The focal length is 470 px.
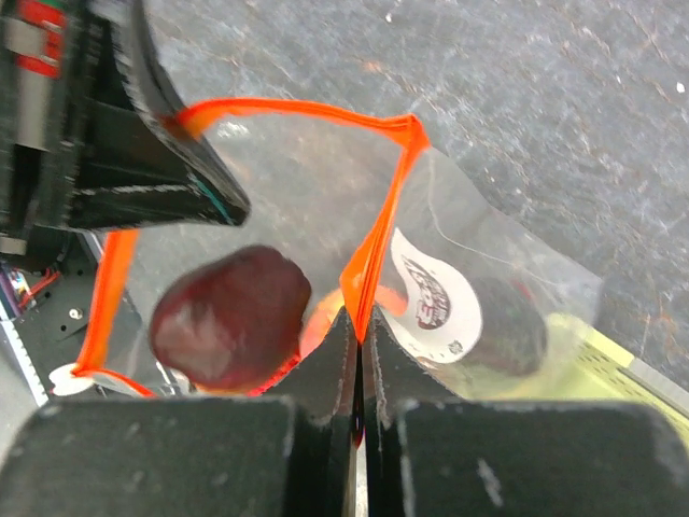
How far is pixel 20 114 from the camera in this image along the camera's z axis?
138mm

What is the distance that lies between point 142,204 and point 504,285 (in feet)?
1.004

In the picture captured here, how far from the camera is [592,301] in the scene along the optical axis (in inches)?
15.66

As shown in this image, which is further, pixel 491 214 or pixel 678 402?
pixel 491 214

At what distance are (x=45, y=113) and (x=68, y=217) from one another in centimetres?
5.6

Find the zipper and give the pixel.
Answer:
(390,206)

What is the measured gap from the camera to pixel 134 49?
0.145 m

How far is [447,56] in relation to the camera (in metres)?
0.458

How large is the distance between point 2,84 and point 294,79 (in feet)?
1.252

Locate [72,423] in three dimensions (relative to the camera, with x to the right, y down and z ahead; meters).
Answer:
(-0.019, 0.012, 0.034)

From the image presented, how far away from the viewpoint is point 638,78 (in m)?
0.423

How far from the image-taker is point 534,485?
0.097 ft

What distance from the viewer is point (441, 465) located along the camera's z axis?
0.101 feet

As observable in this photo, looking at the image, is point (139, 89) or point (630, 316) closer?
point (139, 89)

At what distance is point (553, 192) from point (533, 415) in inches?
17.02

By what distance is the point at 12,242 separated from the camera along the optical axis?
0.170 metres

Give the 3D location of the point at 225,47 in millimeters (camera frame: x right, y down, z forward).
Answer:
(-126, -225, 502)
